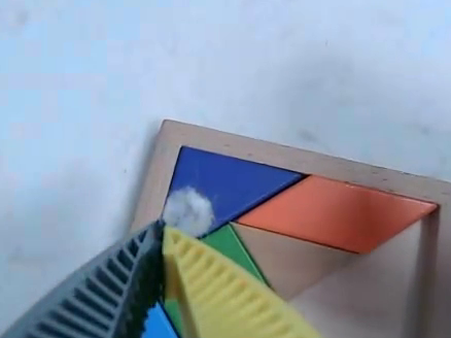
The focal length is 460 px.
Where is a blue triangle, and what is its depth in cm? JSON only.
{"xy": [236, 183], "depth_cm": 17.7}
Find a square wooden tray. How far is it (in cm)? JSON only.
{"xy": [385, 310], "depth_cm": 16.9}
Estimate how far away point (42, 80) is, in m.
0.20
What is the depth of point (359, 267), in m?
0.17
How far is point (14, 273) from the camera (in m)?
0.17
